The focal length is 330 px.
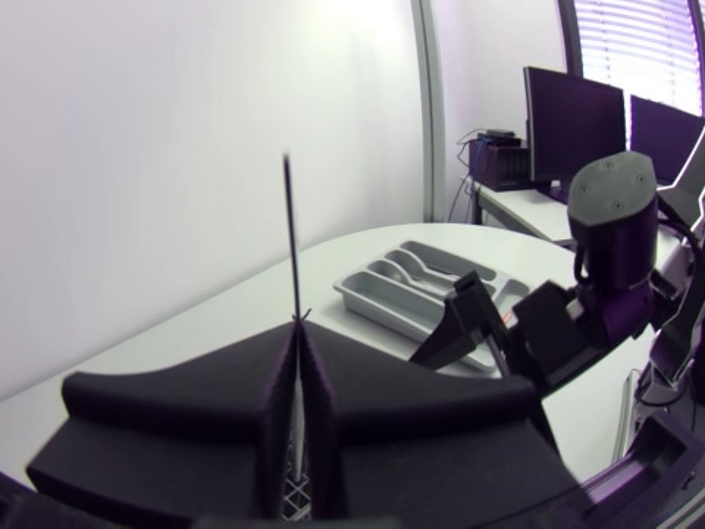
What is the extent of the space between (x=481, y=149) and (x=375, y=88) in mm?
585

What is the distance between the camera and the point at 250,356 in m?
0.067

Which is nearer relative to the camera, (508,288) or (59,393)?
(59,393)

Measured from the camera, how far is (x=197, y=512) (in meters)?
0.026

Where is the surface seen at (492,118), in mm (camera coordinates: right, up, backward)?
(950, 916, -1891)

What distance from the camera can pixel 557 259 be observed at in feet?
2.694

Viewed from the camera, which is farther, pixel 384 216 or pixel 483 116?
pixel 483 116

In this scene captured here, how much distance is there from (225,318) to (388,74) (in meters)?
1.015

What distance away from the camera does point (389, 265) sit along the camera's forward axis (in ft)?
2.477

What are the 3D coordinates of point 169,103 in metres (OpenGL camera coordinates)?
(-0.371, 0.335, -0.556)

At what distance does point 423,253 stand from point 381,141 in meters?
0.531

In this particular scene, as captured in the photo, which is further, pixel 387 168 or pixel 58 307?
pixel 387 168

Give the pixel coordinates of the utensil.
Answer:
(288,234)

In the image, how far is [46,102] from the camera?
13.75 inches

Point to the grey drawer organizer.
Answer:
(420, 287)

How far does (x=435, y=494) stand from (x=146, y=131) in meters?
0.719

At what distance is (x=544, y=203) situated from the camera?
1.226 meters

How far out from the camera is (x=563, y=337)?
134 millimetres

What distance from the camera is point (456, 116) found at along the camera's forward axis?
1656 mm
